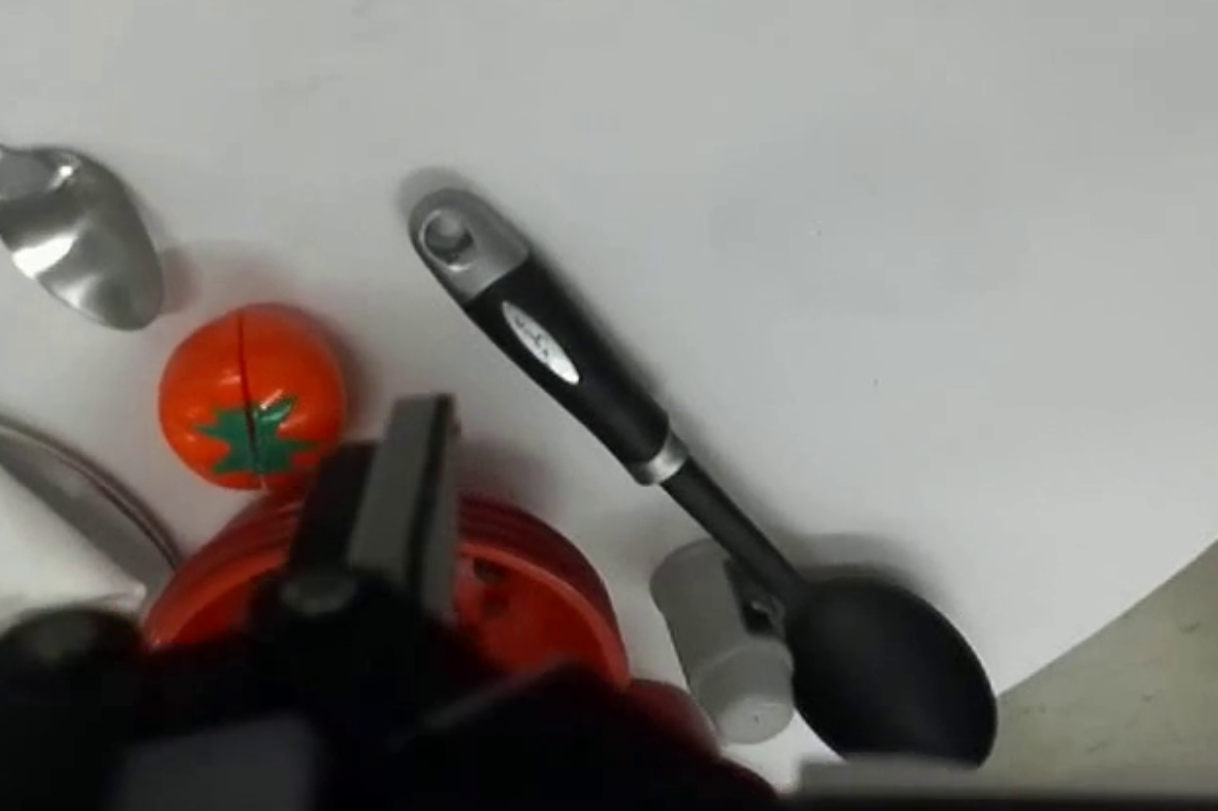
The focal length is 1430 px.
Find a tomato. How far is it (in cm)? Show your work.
Location: (253, 384)
Edges: (188, 466), (321, 333)
Size in pixels = √((321 − 188)² + (466 − 333)²) = 188 px
Real size ≈ 5.8 cm
Distance from the camera = focal length × real size ÷ size in pixels = 1430 × 5.8 ÷ 188 = 44.1 cm
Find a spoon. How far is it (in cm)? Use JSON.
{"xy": [71, 227], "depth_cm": 43.1}
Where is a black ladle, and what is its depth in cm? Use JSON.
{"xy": [896, 696], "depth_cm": 53.2}
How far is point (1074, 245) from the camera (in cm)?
50.3
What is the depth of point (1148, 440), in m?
0.561
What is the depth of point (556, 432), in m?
0.513
